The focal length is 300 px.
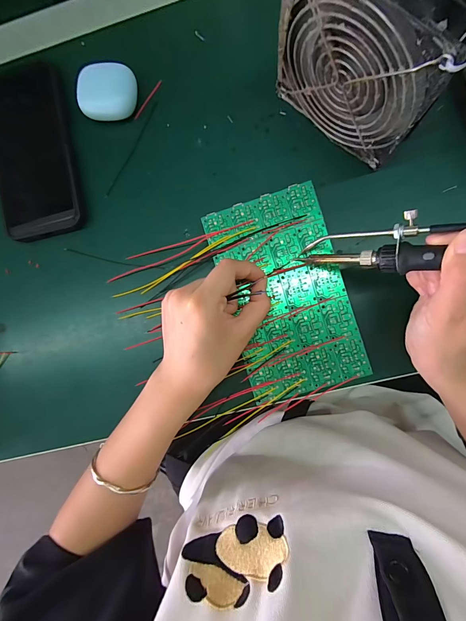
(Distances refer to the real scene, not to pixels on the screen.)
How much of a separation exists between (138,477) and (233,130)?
321 mm

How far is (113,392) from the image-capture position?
30.2cm

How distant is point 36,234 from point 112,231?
3.00 inches

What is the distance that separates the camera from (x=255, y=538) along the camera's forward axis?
19.1cm

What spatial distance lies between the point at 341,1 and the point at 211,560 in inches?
13.39

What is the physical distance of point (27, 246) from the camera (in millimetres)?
302

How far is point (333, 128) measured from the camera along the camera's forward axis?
26.1cm

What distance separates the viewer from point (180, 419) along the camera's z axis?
9.89 inches

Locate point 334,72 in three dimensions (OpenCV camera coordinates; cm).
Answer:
(7.2, -16.8, 21.5)

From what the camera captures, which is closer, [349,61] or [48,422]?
[349,61]

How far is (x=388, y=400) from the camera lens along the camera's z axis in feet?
1.342

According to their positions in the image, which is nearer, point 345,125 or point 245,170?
point 345,125

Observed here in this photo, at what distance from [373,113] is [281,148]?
0.086 metres

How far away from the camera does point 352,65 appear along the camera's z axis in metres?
0.202

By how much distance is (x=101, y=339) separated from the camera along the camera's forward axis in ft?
0.969

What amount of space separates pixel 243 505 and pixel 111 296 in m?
0.214

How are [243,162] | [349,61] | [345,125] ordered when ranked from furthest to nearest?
[243,162] → [345,125] → [349,61]

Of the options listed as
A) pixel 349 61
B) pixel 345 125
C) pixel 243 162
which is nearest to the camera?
pixel 349 61

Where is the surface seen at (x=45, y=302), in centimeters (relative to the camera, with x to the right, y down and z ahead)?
(-18.8, -0.8, 30.4)

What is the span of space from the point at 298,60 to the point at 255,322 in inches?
7.93

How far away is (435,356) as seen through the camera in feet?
0.687

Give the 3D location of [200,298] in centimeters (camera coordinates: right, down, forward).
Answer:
(-2.3, -0.8, 21.2)

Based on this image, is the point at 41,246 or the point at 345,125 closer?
the point at 345,125
